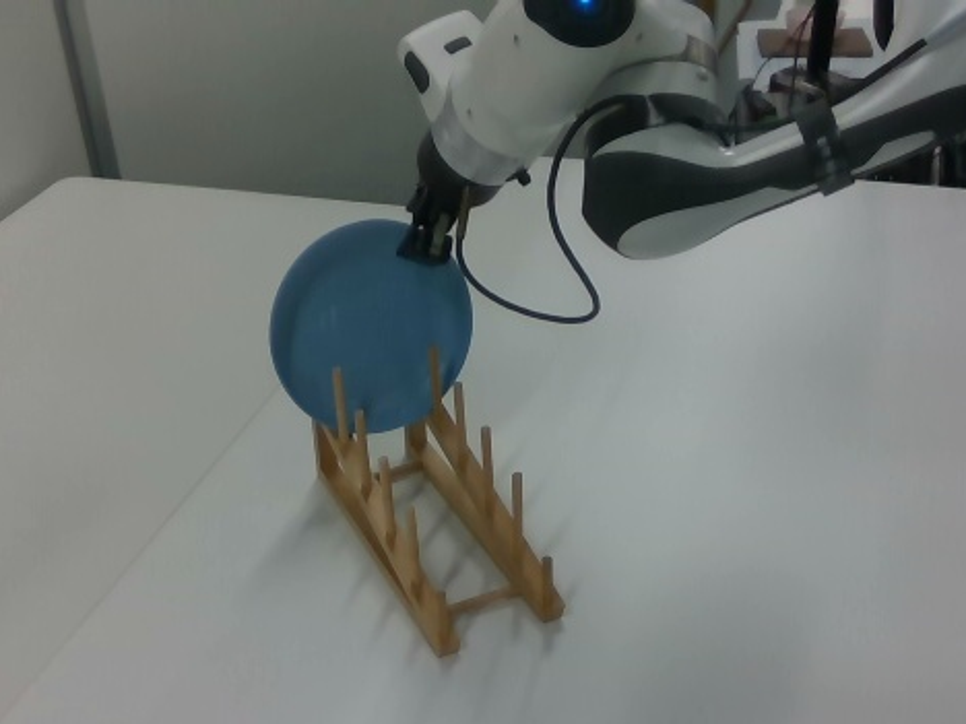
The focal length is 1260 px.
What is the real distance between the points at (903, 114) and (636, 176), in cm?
16.6
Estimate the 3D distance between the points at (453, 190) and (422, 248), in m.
0.060
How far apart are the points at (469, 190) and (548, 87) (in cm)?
16.4
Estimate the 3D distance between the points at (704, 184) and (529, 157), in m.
0.148
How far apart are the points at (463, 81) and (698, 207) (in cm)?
19.3
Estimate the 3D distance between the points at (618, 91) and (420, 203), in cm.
23.5
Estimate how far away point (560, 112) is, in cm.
85.6
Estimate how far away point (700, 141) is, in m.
0.837
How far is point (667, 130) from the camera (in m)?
0.837
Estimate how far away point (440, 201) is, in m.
1.007
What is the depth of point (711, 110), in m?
0.853
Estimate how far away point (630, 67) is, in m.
0.854
